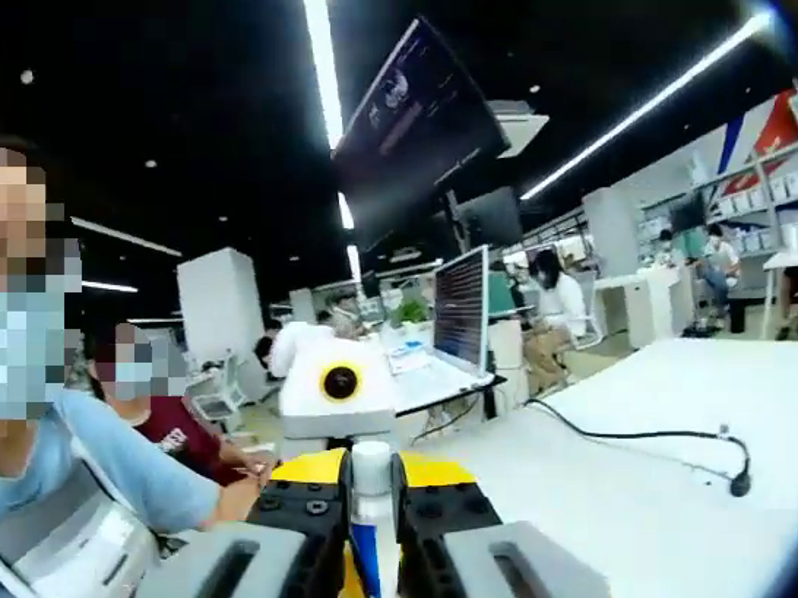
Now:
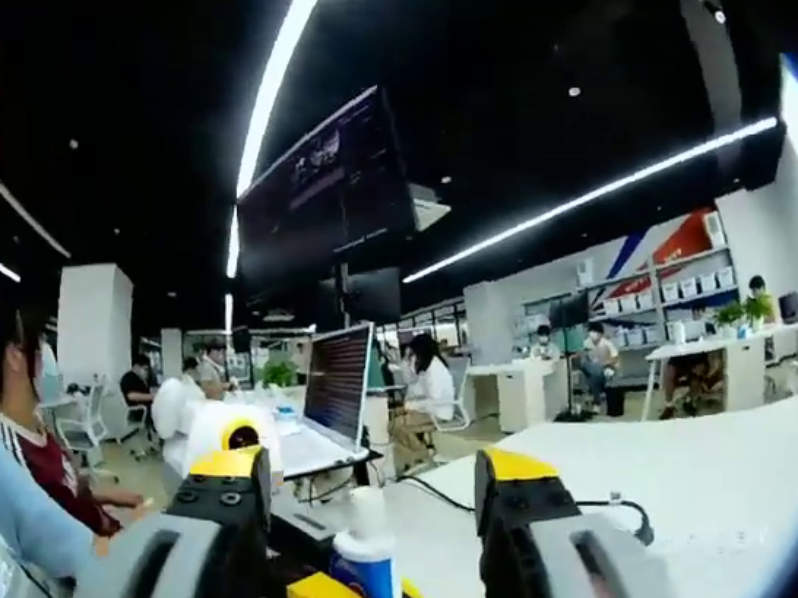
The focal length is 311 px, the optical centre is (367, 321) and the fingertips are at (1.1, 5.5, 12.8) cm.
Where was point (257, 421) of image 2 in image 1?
[363, 364]
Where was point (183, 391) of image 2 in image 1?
[290, 349]
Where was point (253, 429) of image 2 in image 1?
[353, 371]
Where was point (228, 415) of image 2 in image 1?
[326, 363]
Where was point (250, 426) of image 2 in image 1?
[350, 368]
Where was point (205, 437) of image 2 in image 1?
[301, 390]
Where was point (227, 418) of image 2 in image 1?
[324, 366]
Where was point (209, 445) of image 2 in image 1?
[306, 398]
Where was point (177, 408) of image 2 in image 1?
[287, 366]
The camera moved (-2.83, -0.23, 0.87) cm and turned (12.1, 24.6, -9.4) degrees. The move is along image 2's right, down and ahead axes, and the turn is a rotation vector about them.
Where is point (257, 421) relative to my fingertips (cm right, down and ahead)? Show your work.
In image 1: (363, 364)
Lens distortion: too large to triangulate
Depth by eye ≈ 17.9 cm
Right of the camera ≈ -6.9 cm
Down from the camera ≈ 6.3 cm
Offset = (right, down, depth) - fingertips = (-6.9, 6.3, 17.9) - (1.1, 5.5, 12.8) = (-8.0, 0.8, 5.1) cm
Between the fingers? no
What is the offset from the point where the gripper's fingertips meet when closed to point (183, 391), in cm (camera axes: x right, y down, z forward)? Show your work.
In image 1: (290, 349)
Lens distortion: too large to triangulate
Depth by eye ≈ 17.1 cm
Right of the camera ≈ -11.9 cm
Down from the camera ≈ 4.5 cm
Offset = (right, down, depth) - fingertips = (-11.9, 4.5, 17.1) - (1.1, 5.5, 12.8) = (-13.0, -1.0, 4.3) cm
Between the fingers? no
